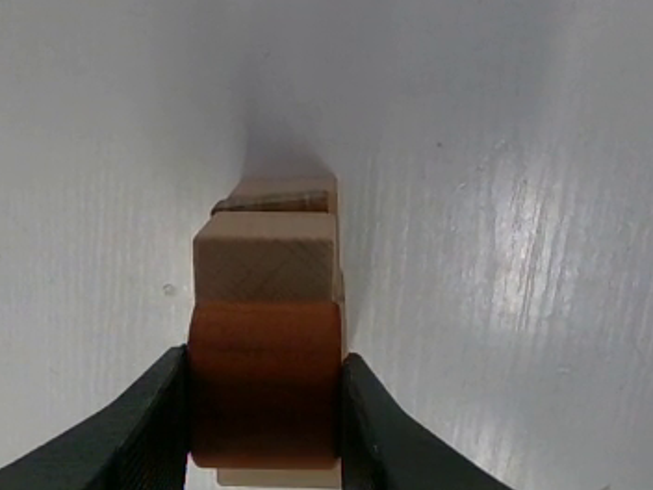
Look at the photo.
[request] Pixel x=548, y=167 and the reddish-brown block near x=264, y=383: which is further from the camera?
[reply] pixel x=548, y=167
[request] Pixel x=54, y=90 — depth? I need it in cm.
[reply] 21.6 cm
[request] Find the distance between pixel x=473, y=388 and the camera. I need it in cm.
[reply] 24.0 cm
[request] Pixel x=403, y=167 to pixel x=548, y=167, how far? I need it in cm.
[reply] 4.3 cm
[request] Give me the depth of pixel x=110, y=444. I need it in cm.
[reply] 9.2 cm
